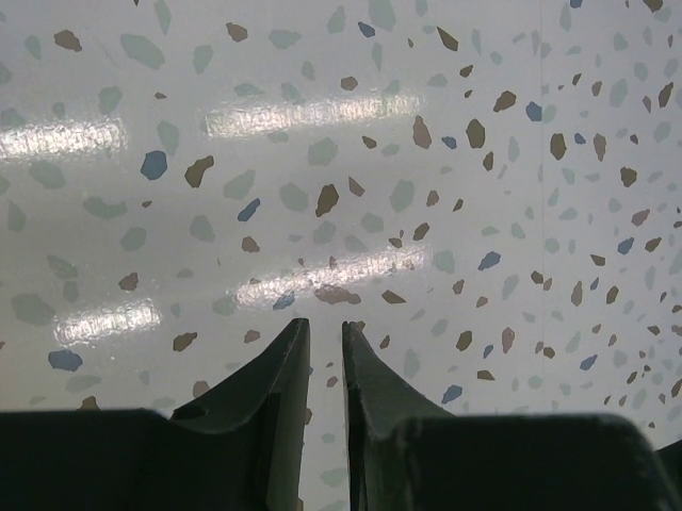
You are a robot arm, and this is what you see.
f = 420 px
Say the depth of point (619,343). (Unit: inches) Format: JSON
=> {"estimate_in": 14.1}
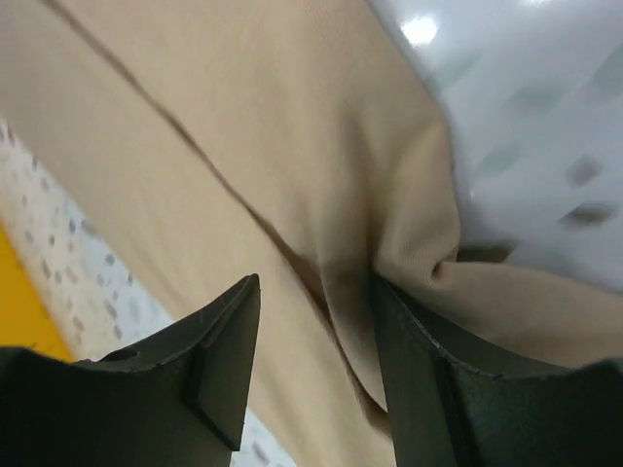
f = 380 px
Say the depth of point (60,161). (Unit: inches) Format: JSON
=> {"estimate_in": 10.6}
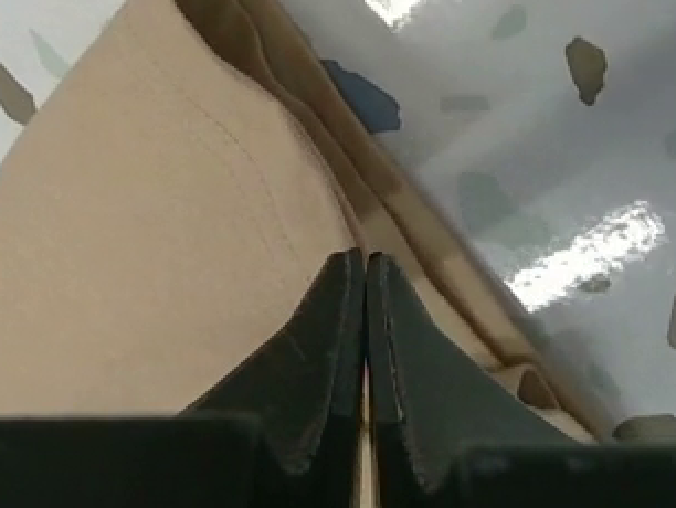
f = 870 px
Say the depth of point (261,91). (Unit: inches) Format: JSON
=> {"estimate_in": 6.2}
